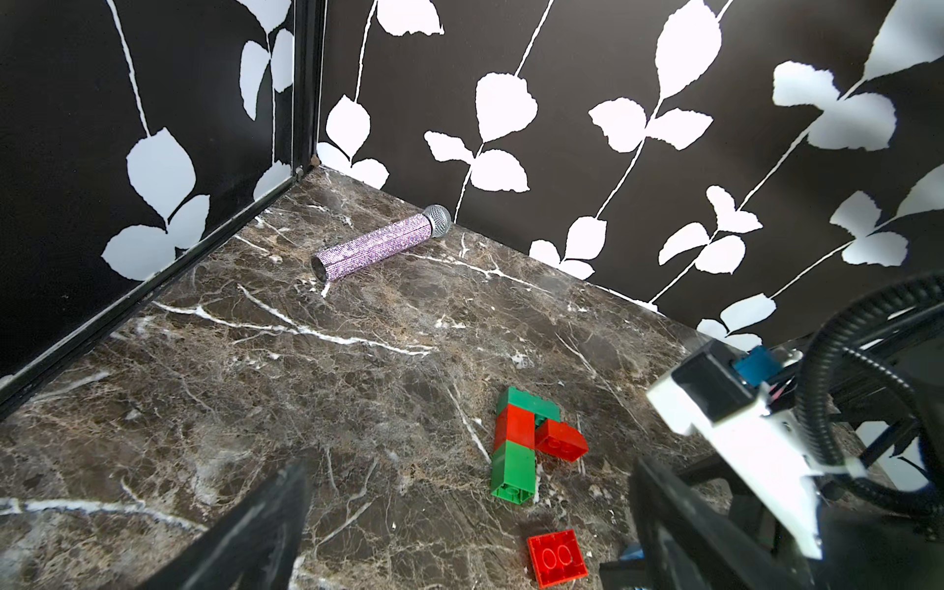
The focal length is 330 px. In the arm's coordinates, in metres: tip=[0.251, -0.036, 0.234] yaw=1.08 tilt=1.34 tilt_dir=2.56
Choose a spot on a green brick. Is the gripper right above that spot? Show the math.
Green brick: pixel (513, 459)
Going straight down, the gripper lands: below the image
Offset right in the image ≈ 0.121 m
Offset up in the image ≈ 0.095 m
Image right, in the arm's axes = (cos(yaw), sin(yaw)) = (cos(1.08), sin(1.08)) = (0.471, 0.882)
Image up, in the arm's axes = (-sin(yaw), cos(yaw)) = (-0.882, 0.471)
Move = offset right · image right + offset up · image up = 0.121 · (0.471, 0.882) + 0.095 · (-0.882, 0.471) = (-0.027, 0.151) m
Goal = tip + move = (0.251, -0.036) + (-0.027, 0.151) = (0.224, 0.115) m
Distance to move = √((-0.027)² + 0.151²) = 0.153 m
Lined up (within 0.02 m)? 0.153 ≥ 0.02, so no
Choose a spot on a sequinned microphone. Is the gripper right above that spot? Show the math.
Sequinned microphone: pixel (342, 259)
Going straight down, the gripper lands: below the image
Offset right in the image ≈ -0.089 m
Offset up in the image ≈ 0.288 m
Image right, in the arm's axes = (cos(yaw), sin(yaw)) = (cos(1.08), sin(1.08)) = (0.471, 0.882)
Image up, in the arm's axes = (-sin(yaw), cos(yaw)) = (-0.882, 0.471)
Move = offset right · image right + offset up · image up = -0.089 · (0.471, 0.882) + 0.288 · (-0.882, 0.471) = (-0.296, 0.057) m
Goal = tip + move = (0.251, -0.036) + (-0.296, 0.057) = (-0.045, 0.021) m
Distance to move = √((-0.296)² + 0.057²) = 0.301 m
Lined up (within 0.02 m)? 0.301 ≥ 0.02, so no
